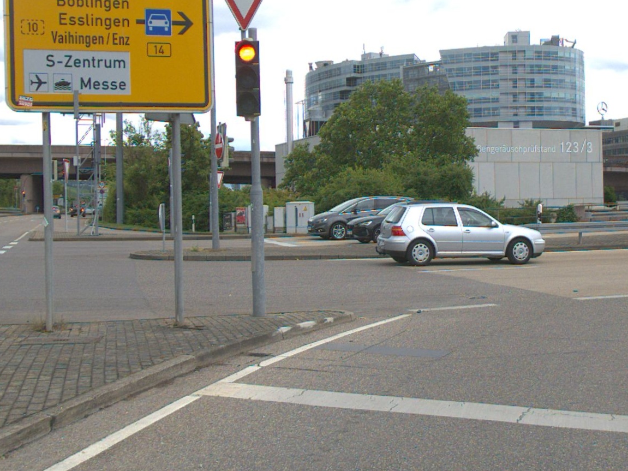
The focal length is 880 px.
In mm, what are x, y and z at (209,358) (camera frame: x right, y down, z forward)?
(-944, 1063, 8093)

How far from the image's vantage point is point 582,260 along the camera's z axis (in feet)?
73.0

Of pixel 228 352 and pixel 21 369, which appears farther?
pixel 228 352

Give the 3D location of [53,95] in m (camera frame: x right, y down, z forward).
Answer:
(-2.87, -1.48, 9.87)

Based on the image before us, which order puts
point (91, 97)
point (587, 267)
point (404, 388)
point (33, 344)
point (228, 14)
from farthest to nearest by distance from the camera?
point (587, 267)
point (228, 14)
point (91, 97)
point (33, 344)
point (404, 388)

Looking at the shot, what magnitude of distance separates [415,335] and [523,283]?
6.94m

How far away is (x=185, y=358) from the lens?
7.81 metres

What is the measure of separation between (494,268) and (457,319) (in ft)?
27.8

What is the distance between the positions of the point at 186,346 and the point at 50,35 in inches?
149

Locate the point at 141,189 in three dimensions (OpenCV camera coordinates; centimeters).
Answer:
(-1244, -322, 6445)

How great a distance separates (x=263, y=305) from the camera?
535 inches

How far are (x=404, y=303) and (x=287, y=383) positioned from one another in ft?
21.3

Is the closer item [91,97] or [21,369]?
[21,369]

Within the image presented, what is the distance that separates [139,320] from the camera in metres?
11.7

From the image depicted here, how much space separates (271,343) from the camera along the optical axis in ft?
30.8

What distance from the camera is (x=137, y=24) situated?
33.0 ft

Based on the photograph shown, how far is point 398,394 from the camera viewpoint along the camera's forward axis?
6.89 meters

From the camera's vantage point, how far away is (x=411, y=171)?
5375cm

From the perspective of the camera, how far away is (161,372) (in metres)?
7.27

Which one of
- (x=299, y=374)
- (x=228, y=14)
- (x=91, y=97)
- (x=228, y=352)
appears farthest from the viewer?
(x=228, y=14)

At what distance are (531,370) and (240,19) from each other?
18.9 feet

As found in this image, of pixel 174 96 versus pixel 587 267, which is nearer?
pixel 174 96

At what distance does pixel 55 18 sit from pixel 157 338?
3.57m
